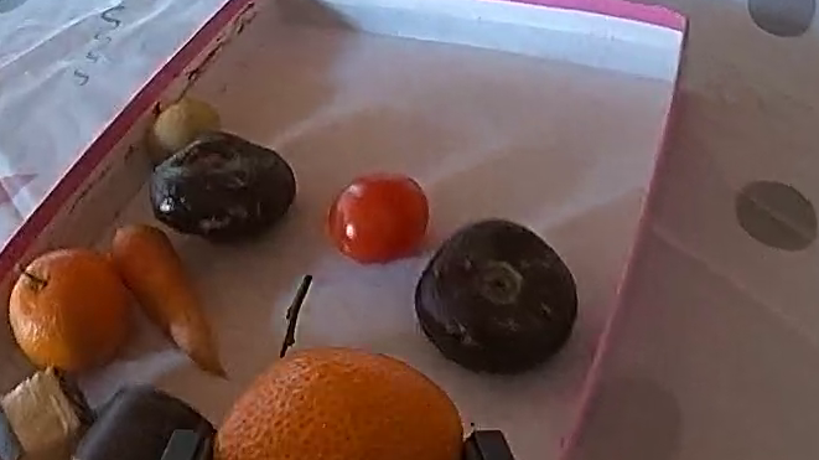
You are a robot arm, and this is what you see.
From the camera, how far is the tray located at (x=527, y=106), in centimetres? 27.2 cm
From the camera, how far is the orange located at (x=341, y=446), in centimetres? 10.5 cm
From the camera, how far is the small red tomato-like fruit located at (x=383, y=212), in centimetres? 22.6 cm
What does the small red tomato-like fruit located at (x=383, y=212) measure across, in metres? 0.030 m
